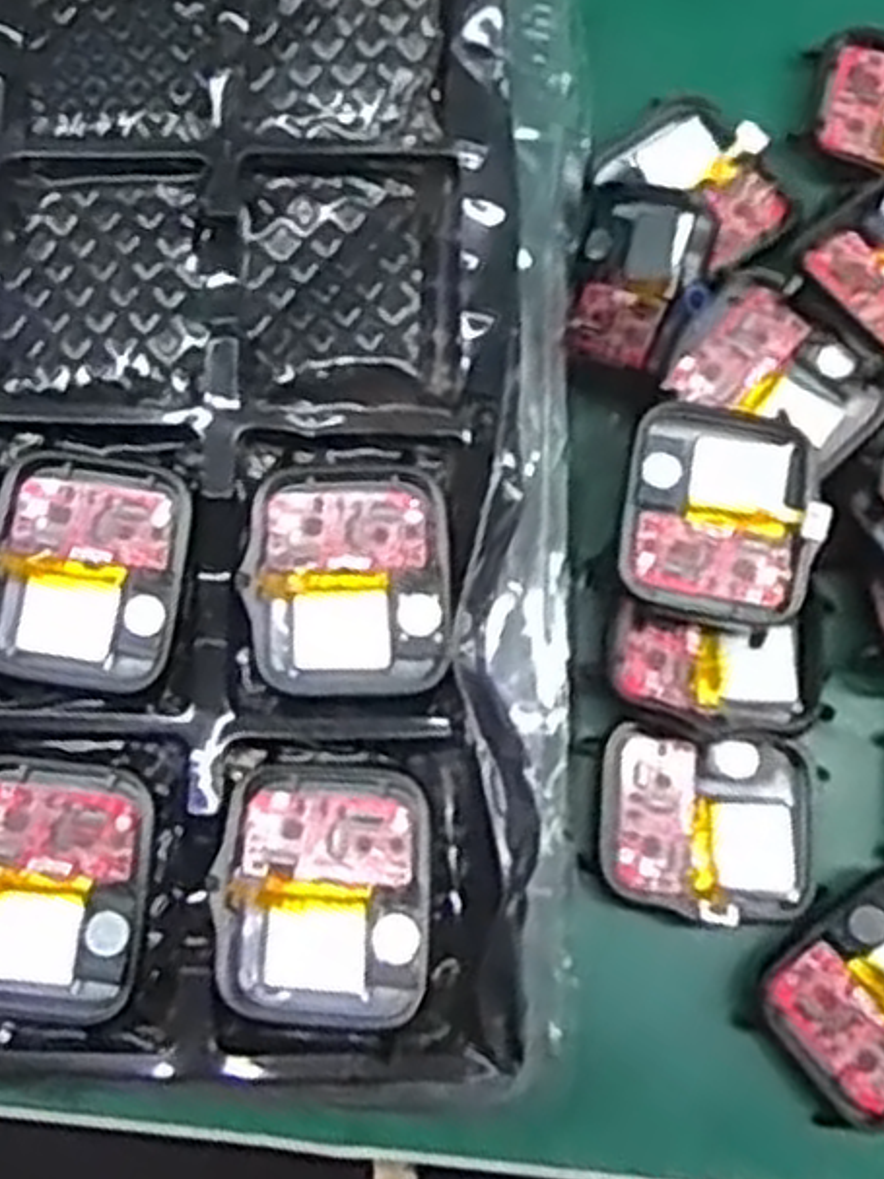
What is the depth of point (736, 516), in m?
0.270
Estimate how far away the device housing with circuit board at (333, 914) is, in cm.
23.5
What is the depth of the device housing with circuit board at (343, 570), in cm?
25.3
